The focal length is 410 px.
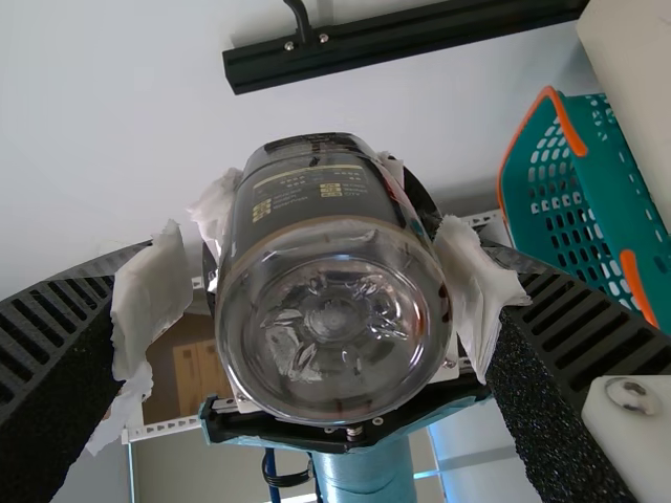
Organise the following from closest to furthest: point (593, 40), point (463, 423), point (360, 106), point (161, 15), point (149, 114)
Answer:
point (161, 15), point (593, 40), point (149, 114), point (360, 106), point (463, 423)

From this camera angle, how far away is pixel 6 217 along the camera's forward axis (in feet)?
2.65

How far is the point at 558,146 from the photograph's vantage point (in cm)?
70.0

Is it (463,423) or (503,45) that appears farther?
(463,423)

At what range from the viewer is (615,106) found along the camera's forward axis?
0.50 meters

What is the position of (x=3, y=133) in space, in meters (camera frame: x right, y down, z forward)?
(-0.478, -0.169, 0.585)

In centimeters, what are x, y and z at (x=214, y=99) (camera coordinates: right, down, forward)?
(-18.1, -22.6, 60.7)

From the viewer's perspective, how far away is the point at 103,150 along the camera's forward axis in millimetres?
670

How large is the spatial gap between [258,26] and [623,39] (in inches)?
16.76

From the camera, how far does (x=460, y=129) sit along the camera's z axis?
33.65 inches

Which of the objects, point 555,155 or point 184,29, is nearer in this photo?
point 184,29

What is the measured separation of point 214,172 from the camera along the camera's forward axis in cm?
80.8

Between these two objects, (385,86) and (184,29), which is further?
(385,86)

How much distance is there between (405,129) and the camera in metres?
0.81

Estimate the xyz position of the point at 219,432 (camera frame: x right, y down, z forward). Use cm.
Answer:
(-6.4, 10.0, 22.5)

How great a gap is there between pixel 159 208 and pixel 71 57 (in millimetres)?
450

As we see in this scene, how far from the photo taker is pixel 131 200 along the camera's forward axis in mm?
852

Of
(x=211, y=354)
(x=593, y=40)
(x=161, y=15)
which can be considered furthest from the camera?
(x=211, y=354)

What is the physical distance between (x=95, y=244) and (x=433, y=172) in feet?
2.87

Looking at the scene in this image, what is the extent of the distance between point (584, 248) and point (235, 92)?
0.62m

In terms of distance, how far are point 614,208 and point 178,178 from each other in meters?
0.72

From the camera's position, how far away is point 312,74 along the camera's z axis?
0.54 metres

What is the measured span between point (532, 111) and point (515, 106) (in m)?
0.20
